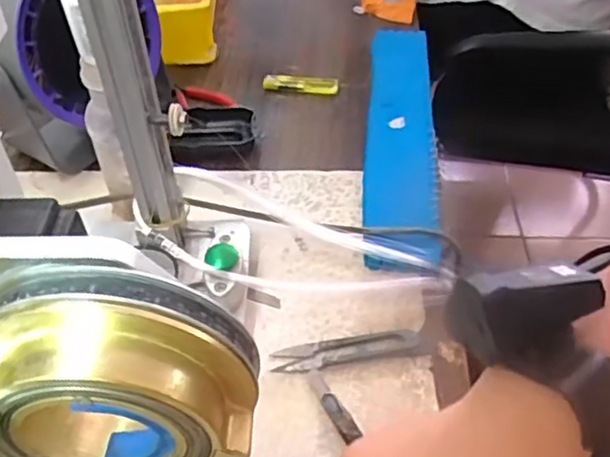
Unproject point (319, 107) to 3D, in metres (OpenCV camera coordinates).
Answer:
(0.014, -0.124, 0.660)

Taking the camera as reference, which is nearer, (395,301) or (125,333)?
(125,333)

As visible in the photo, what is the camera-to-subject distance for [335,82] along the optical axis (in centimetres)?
67.1

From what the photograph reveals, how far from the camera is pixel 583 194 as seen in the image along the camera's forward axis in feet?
5.309

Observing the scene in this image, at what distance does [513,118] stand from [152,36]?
0.571 m

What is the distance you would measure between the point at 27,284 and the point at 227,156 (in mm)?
359

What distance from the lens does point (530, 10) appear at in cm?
93.3

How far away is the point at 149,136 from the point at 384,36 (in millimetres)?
376

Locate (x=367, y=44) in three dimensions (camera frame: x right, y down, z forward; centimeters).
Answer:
(7.1, -20.9, 73.1)

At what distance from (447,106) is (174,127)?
0.626m

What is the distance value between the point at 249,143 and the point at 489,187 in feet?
3.606

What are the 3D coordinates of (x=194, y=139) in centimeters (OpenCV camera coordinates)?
(-10.4, -8.3, 60.4)

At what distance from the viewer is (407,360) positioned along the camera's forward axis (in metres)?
0.452

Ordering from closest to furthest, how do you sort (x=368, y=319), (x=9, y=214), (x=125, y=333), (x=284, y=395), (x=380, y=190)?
(x=125, y=333) < (x=9, y=214) < (x=284, y=395) < (x=368, y=319) < (x=380, y=190)

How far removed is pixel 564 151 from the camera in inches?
39.53

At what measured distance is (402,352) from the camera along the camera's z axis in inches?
17.86

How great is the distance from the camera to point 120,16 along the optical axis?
359 millimetres

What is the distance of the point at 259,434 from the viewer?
413mm

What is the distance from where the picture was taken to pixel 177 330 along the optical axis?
242mm

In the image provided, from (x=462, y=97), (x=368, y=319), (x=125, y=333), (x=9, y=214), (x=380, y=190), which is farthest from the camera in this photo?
(x=462, y=97)

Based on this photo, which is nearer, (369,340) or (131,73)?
(131,73)

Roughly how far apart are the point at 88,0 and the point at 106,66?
0.040 m

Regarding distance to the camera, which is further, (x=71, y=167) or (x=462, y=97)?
(x=462, y=97)
